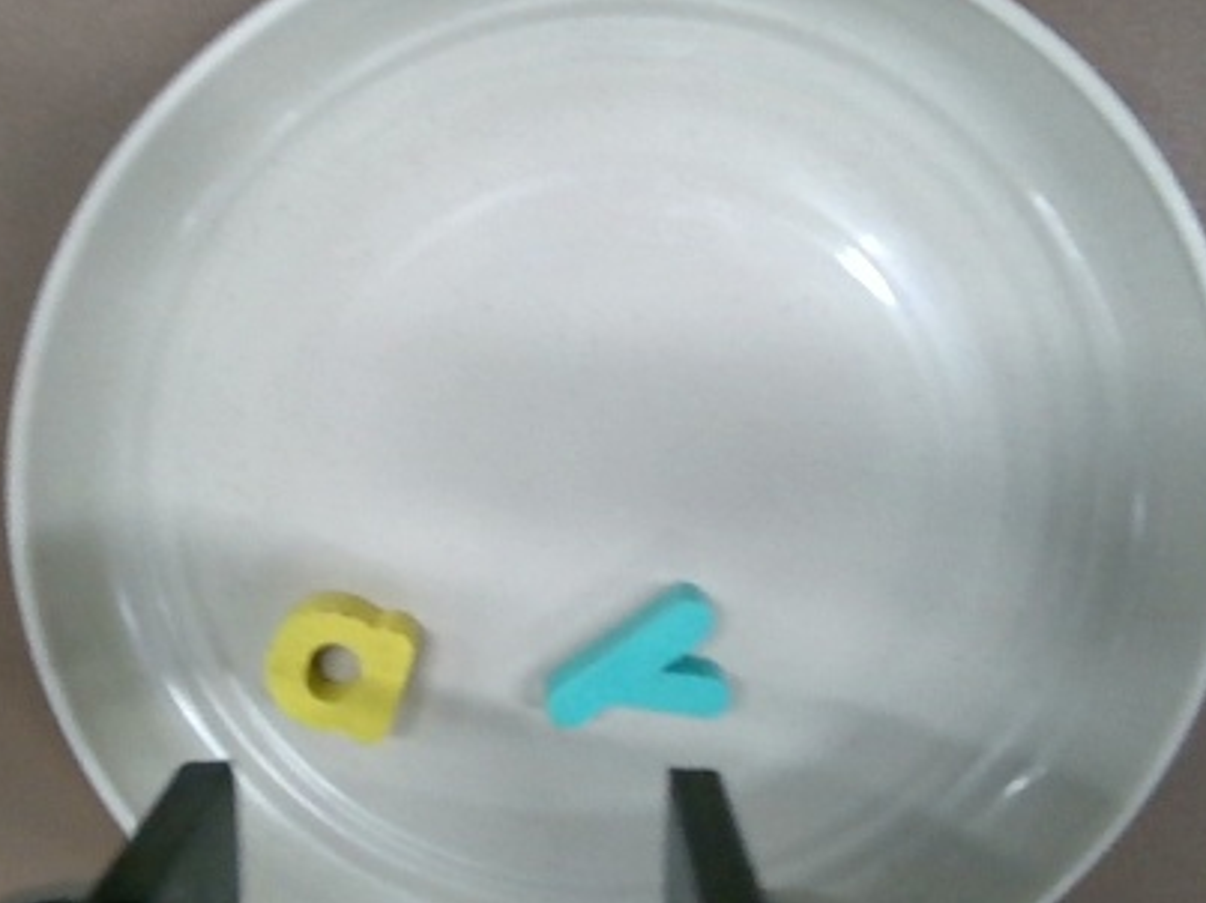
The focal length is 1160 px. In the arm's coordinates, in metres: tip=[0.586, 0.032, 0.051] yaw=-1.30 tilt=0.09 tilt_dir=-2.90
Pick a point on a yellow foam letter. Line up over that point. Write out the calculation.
Yellow foam letter: pixel (351, 665)
Spot straight below the gripper: (472, 678)
Error right in the picture ≈ -0.022 m
Error up in the picture ≈ 0.003 m
Picture right, in the arm's axes = (cos(yaw), sin(yaw)) = (cos(-1.30), sin(-1.30)) = (0.267, -0.964)
Picture up, in the arm's axes = (-sin(yaw), cos(yaw)) = (0.964, 0.267)
Move = error right × picture right + error up × picture up = -0.022 × (0.267, -0.964) + 0.003 × (0.964, 0.267) = (-0.003, 0.022) m
New position = tip + move = (0.586, 0.032) + (-0.003, 0.022) = (0.583, 0.054) m
Distance to move = √((-0.003)² + 0.022²) = 0.022 m
Lined up already (within 0.02 m)? 0.022 ≥ 0.02, so no
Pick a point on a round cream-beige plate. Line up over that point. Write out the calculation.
Round cream-beige plate: pixel (632, 16)
Spot straight below the gripper: (472, 678)
Error right in the picture ≈ 0.027 m
Error up in the picture ≈ 0.114 m
Picture right, in the arm's axes = (cos(yaw), sin(yaw)) = (cos(-1.30), sin(-1.30)) = (0.267, -0.964)
Picture up, in the arm's axes = (-sin(yaw), cos(yaw)) = (0.964, 0.267)
Move = error right × picture right + error up × picture up = 0.027 × (0.267, -0.964) + 0.114 × (0.964, 0.267) = (0.117, 0.004) m
New position = tip + move = (0.586, 0.032) + (0.117, 0.004) = (0.703, 0.036) m
Distance to move = √(0.117² + 0.004²) = 0.117 m
Lined up already (within 0.02 m)? 0.117 ≥ 0.02, so no
